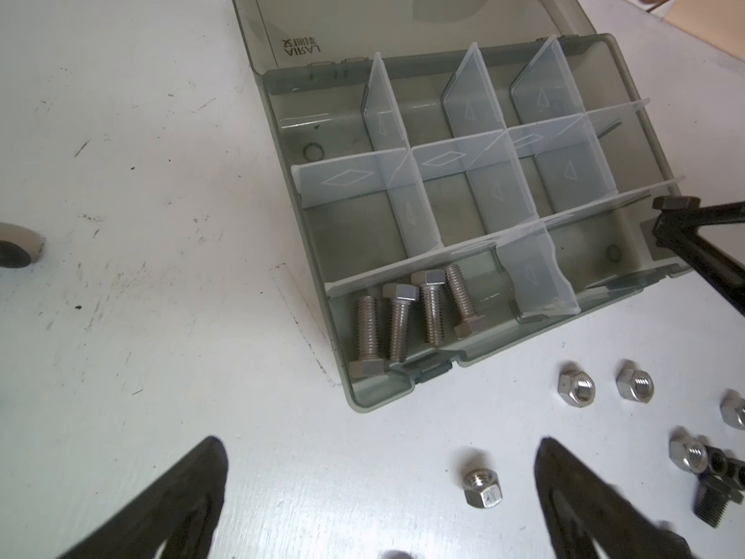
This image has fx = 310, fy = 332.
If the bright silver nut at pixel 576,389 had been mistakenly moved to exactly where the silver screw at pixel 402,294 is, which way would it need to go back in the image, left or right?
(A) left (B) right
(B)
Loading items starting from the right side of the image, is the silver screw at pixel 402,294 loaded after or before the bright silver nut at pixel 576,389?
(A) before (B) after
(B)
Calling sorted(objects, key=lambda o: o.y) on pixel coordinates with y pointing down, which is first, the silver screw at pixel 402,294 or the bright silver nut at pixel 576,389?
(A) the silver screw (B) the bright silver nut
(A)
